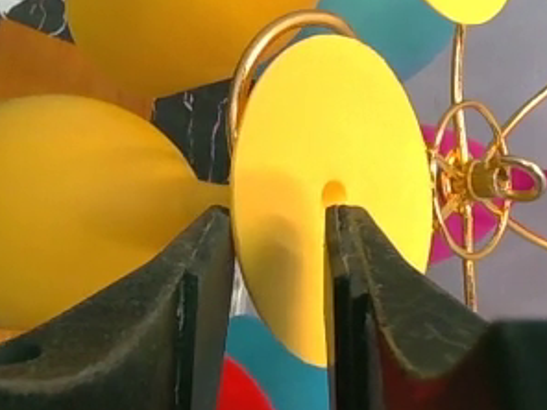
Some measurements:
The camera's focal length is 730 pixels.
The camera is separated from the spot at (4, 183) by 21.0 cm.
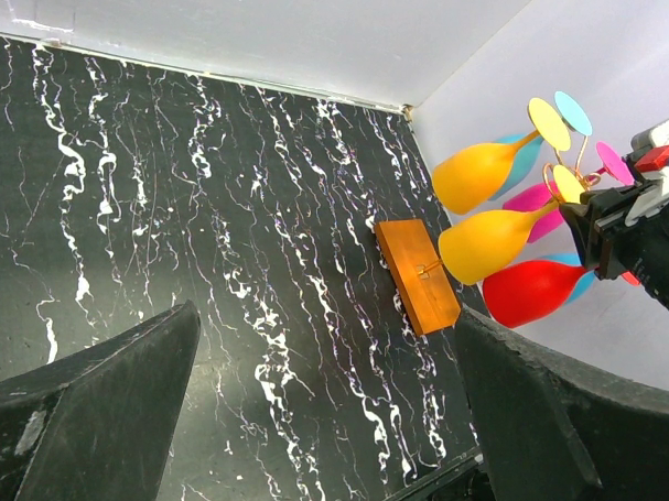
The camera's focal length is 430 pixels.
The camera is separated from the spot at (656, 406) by 6.5 cm.
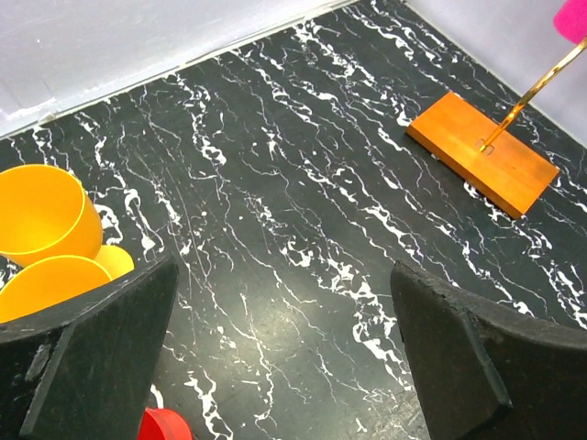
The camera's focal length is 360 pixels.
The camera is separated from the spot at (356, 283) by 45.3 cm.
